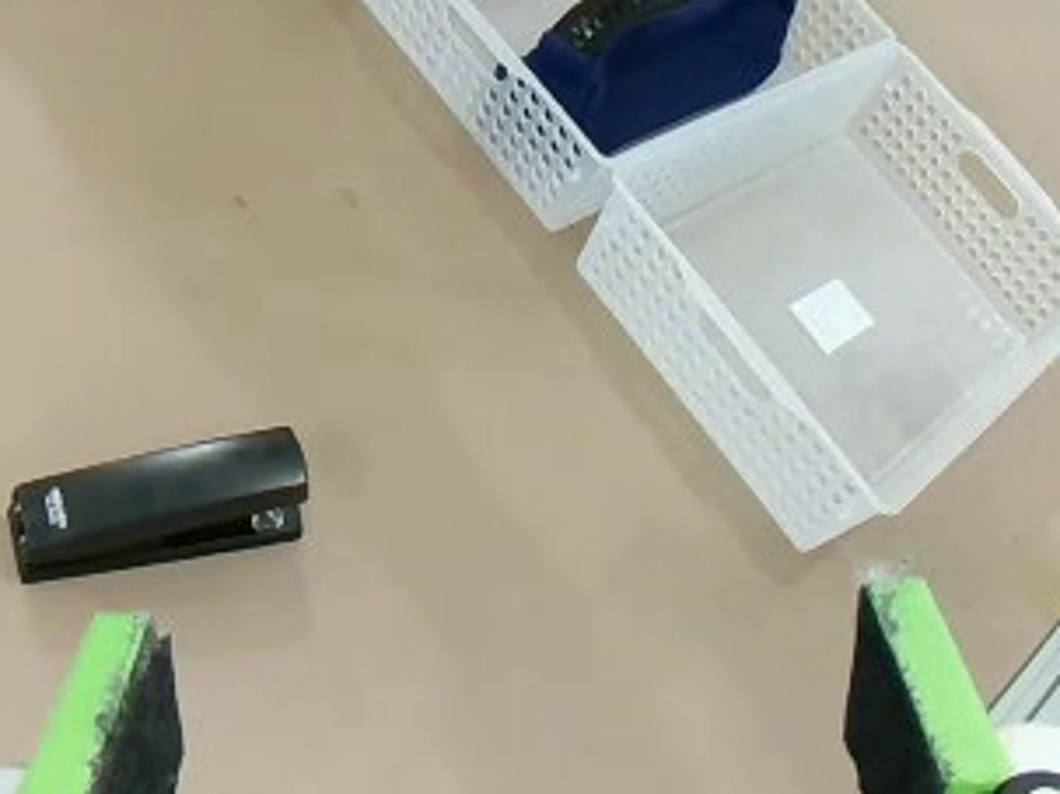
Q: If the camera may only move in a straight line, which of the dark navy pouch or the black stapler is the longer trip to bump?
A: the dark navy pouch
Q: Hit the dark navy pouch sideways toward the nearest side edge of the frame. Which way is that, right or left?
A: right
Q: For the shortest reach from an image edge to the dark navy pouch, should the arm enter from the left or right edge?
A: right
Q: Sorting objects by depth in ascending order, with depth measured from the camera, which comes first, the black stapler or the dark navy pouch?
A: the black stapler
